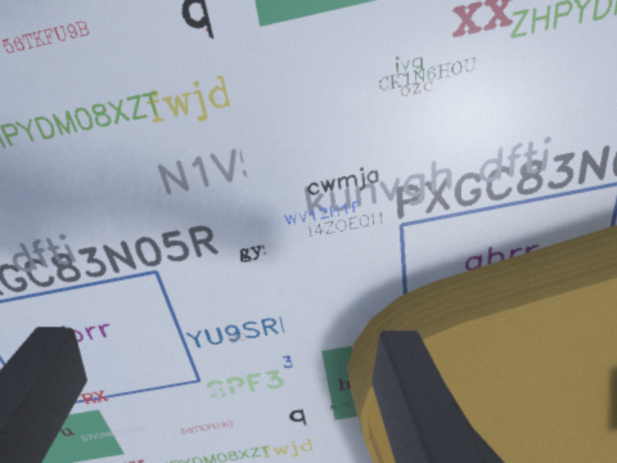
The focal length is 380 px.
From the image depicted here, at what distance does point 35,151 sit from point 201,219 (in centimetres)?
5.7

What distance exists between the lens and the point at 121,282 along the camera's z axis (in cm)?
14.0

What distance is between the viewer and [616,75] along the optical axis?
12.9cm

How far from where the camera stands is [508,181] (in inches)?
5.55

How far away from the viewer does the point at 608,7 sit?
0.12 meters

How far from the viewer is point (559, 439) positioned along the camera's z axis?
0.20m

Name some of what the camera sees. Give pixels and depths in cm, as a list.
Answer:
- tray (553, 350): 17.6 cm

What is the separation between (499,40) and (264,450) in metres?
0.20

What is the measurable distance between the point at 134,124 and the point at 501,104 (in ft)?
0.38

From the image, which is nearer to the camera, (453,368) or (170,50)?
(170,50)

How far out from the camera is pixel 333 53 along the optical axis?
0.378ft

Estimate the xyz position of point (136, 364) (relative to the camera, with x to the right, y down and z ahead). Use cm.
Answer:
(-7.4, 5.7, 15.9)

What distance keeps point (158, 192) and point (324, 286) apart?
7.1 centimetres

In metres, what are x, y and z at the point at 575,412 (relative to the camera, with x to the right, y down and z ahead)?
(0.125, 0.086, 0.196)

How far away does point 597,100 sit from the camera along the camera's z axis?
0.13 metres

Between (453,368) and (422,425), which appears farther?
(453,368)

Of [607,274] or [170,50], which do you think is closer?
[170,50]

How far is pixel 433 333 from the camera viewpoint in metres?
0.14
